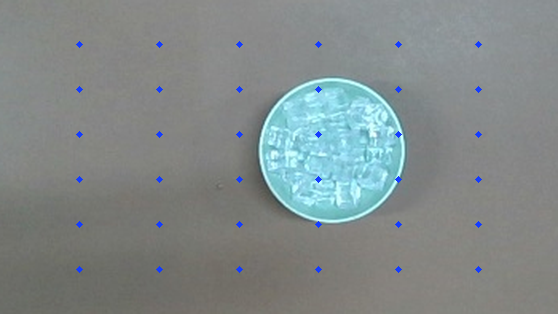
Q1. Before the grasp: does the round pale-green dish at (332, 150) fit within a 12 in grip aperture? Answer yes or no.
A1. Yes.

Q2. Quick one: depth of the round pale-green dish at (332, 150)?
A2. Looks like 22.8 in.

